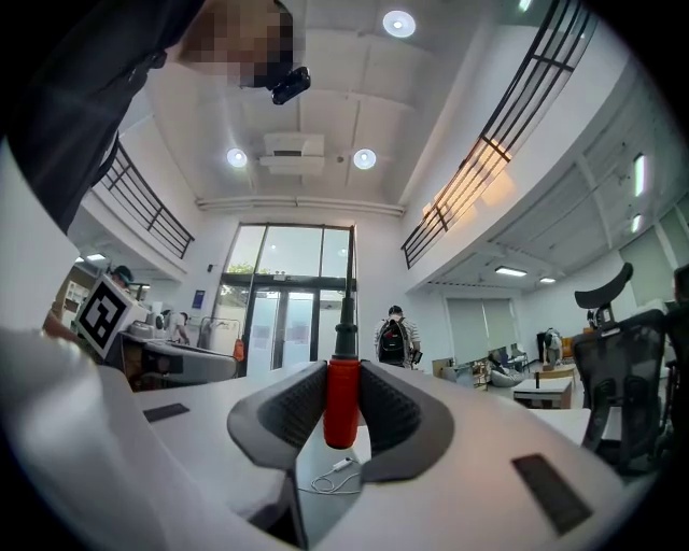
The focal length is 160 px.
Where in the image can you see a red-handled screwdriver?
[340,399]

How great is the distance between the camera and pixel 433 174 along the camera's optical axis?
3.098m

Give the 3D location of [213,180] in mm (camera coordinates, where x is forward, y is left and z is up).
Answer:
(3837, 4137, 3133)

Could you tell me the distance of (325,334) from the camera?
3655mm

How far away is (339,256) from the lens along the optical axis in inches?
174.78

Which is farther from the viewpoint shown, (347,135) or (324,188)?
(324,188)

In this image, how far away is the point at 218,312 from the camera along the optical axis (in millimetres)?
3394

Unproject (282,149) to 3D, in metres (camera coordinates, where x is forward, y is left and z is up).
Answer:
(2.938, 1.391, 2.918)

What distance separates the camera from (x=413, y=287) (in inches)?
145.18

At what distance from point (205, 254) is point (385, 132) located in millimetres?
5998

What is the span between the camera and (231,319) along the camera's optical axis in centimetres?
339.7

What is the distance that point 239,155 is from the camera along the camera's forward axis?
113.65 inches

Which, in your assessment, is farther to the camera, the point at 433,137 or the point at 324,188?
the point at 324,188

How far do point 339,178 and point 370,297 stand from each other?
12.950ft

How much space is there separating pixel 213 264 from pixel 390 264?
4.727m

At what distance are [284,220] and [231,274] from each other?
2.170 metres

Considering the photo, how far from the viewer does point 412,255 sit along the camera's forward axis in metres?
4.001
